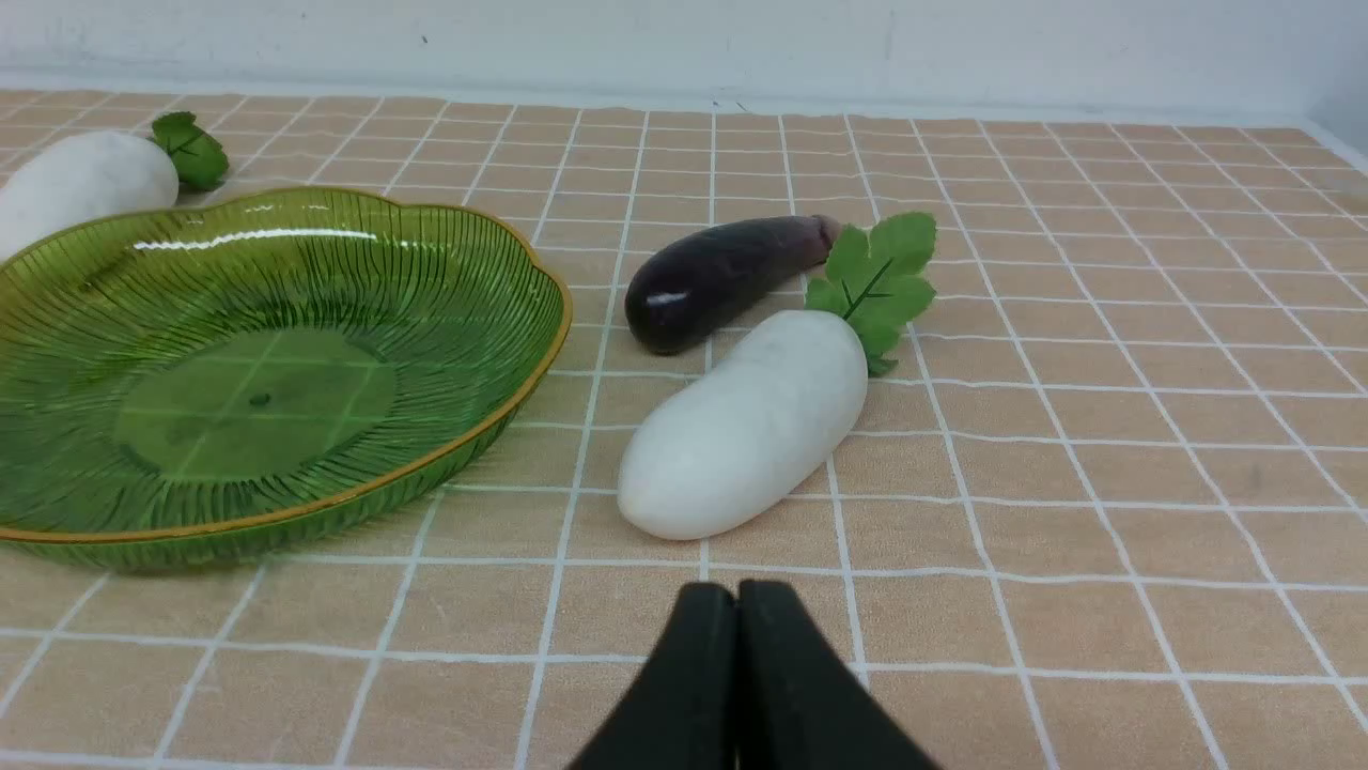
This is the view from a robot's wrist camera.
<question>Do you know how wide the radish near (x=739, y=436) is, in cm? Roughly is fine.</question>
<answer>5 centimeters.</answer>
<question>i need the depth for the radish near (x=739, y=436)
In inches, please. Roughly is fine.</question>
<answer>12 inches.</answer>
